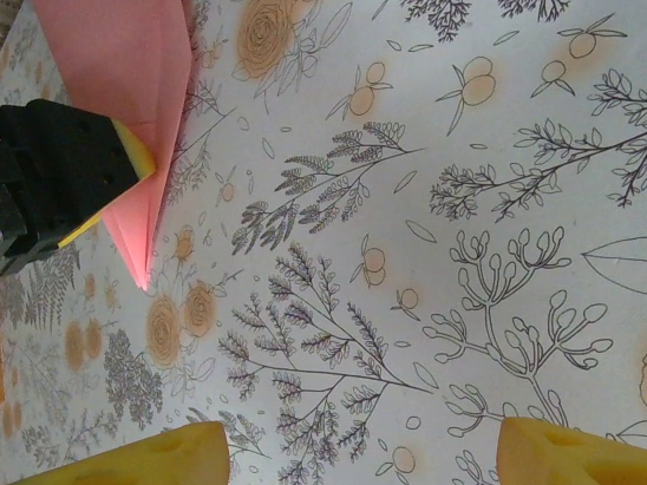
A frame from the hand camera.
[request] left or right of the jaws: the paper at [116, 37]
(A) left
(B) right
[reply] (A) left
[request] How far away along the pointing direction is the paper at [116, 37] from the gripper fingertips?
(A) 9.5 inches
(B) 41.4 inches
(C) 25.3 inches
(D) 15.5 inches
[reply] (A) 9.5 inches
